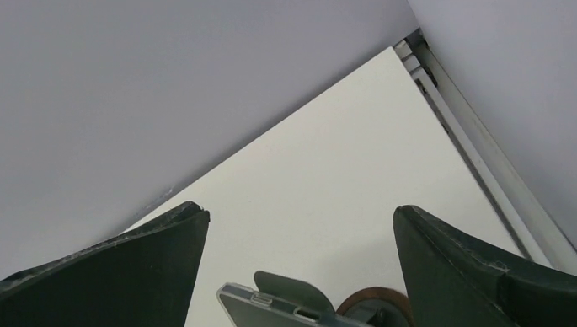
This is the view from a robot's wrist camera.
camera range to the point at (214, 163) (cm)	60.0
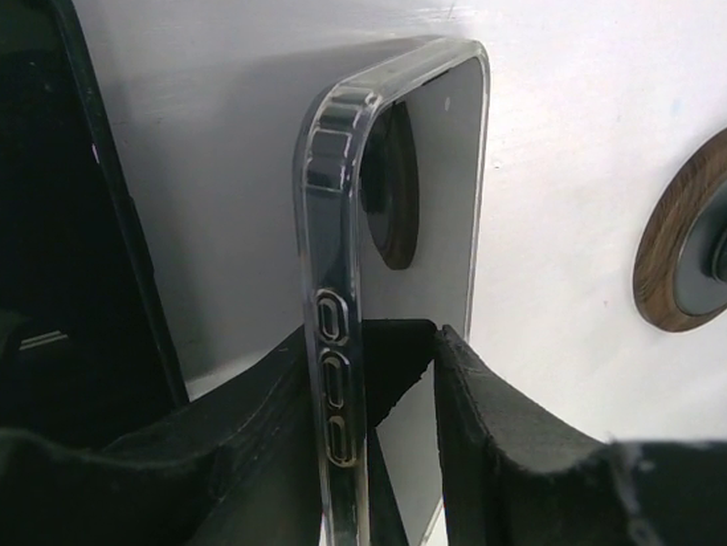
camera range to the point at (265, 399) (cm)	9.3
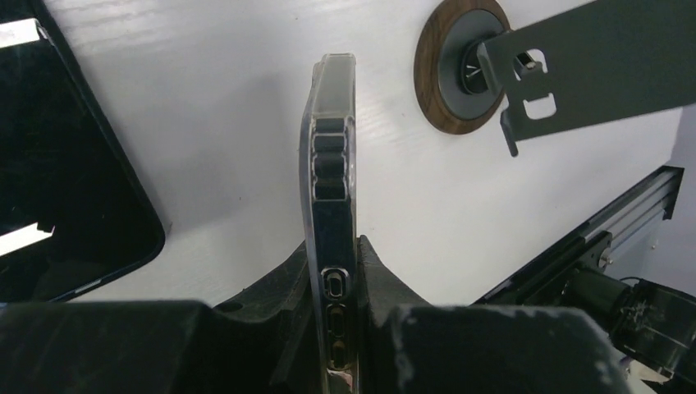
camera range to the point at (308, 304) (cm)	8.4
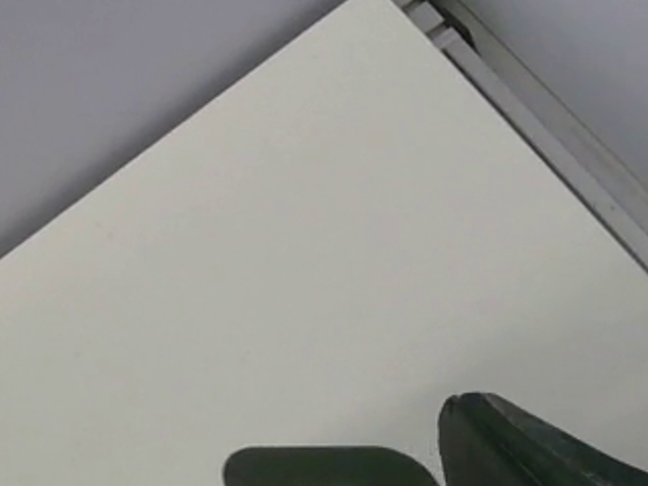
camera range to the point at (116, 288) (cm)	49.1
